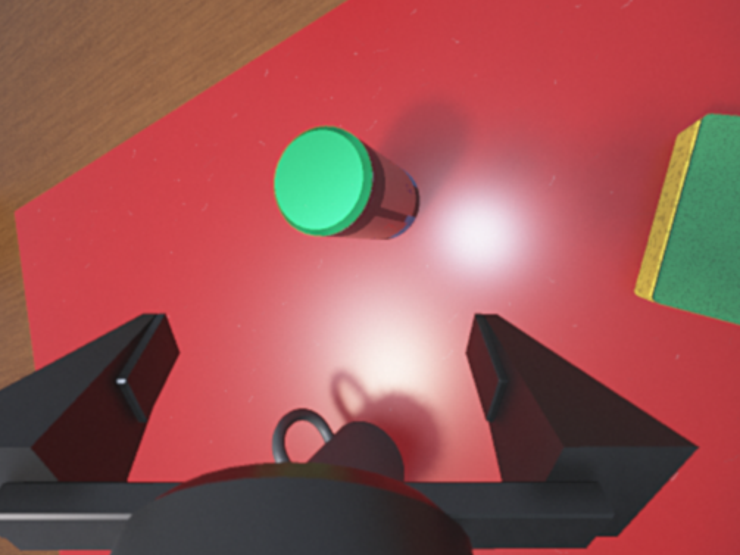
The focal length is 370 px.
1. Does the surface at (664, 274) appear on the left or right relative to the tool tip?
Right.
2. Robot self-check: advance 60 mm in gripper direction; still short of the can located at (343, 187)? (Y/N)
Y.
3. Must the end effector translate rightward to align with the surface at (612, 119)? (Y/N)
Y.
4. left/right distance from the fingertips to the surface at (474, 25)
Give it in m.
0.108 m to the right.
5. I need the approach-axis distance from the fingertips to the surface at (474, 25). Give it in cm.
26.9 cm.
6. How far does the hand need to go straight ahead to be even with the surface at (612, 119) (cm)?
18.6 cm.
